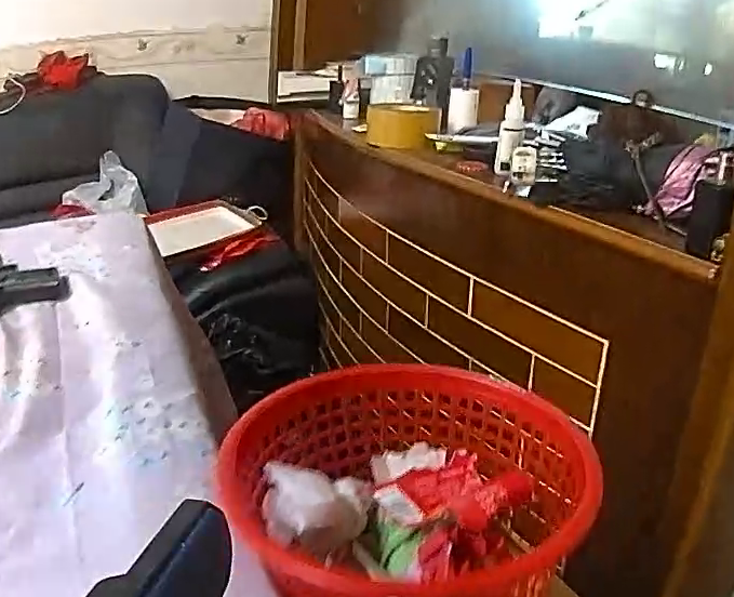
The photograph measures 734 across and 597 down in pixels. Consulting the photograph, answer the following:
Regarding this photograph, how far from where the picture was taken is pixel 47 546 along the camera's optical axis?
1.065ft

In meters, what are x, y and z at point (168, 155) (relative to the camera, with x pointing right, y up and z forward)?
(-0.480, 0.333, 1.504)

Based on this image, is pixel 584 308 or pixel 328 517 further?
pixel 584 308

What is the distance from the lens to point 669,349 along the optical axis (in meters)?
0.549

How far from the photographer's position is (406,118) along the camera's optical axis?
88.6 centimetres

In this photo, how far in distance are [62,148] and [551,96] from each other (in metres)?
1.256

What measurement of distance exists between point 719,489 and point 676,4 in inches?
20.66

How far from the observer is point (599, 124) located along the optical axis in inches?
27.15

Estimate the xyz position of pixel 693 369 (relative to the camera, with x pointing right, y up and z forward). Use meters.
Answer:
(0.283, -0.062, 0.528)

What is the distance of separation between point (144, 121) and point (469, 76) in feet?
3.323

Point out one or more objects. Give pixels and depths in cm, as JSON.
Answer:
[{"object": "pale tablecloth", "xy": [11, 434], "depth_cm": 41.9}, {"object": "torn red wrapper", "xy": [459, 499], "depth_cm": 35.2}, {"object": "crumpled white plastic bag", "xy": [314, 504], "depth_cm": 35.6}, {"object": "wooden cabinet", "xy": [519, 304], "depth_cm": 71.3}]

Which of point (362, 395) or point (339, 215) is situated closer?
point (362, 395)

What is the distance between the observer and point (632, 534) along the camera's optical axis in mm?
623

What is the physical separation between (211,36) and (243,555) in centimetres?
179.4

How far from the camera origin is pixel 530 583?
29.2cm

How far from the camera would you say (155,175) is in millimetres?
1549

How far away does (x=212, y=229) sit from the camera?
1369mm

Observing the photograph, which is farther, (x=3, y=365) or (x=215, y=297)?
(x=215, y=297)
